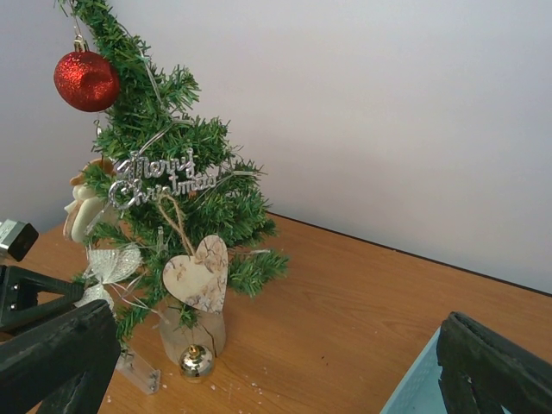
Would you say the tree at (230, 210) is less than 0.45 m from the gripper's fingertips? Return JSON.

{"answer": true}

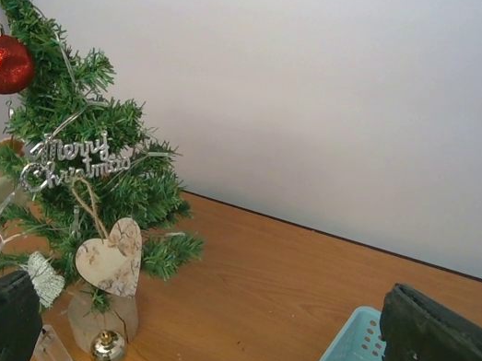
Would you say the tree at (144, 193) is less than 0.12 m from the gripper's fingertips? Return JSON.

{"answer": false}

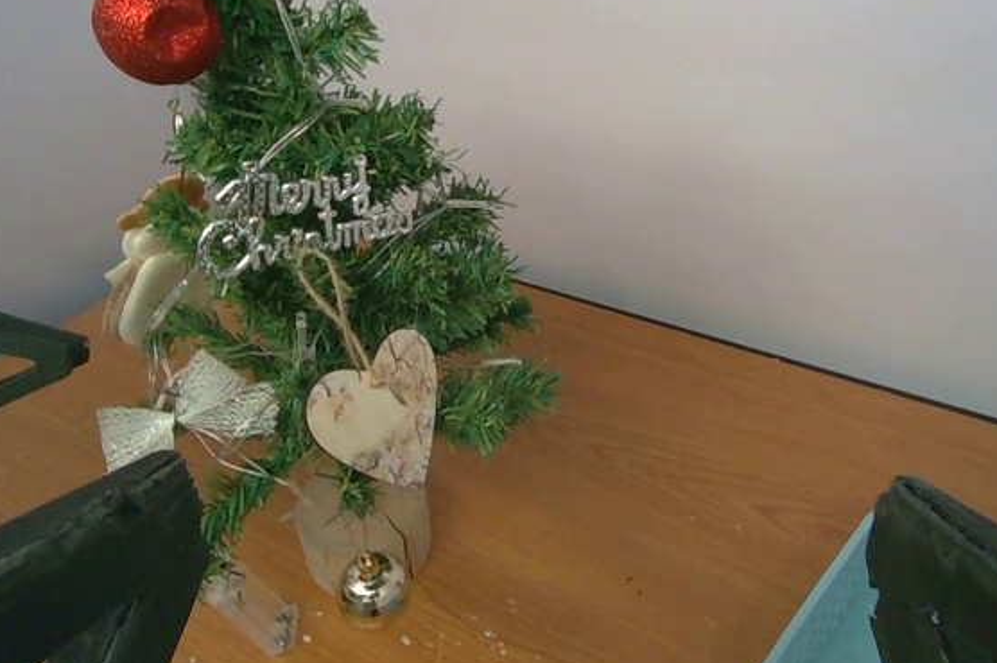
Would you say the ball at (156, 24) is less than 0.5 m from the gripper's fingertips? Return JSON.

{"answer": true}

